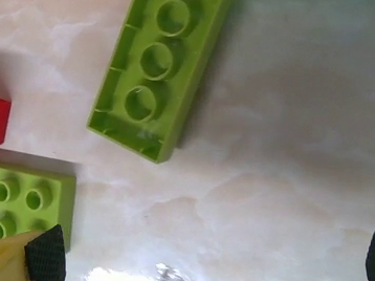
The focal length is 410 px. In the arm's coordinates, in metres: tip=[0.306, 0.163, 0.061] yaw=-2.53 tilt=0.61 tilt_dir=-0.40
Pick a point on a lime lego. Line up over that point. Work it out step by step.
Lime lego: at (157, 71)
Going straight down, the gripper lands at: (264, 206)
Gap right in the image ≈ -0.036 m
Gap up in the image ≈ 0.047 m
Image right, in the arm's axes = (cos(yaw), sin(yaw)) = (cos(-2.53), sin(-2.53)) = (-0.819, -0.574)
Image up, in the arm's axes = (-sin(yaw), cos(yaw)) = (0.574, -0.819)
Move = gap right × image right + gap up × image up = -0.036 × (-0.819, -0.574) + 0.047 × (0.574, -0.819) = (0.056, -0.018) m
New position = tip + move = (0.306, 0.163) + (0.056, -0.018) = (0.362, 0.145) m
Length of the move = √(0.056² + (-0.018)²) = 0.059 m
Lined up already (within 0.02 m)? 0.059 ≥ 0.02, so no
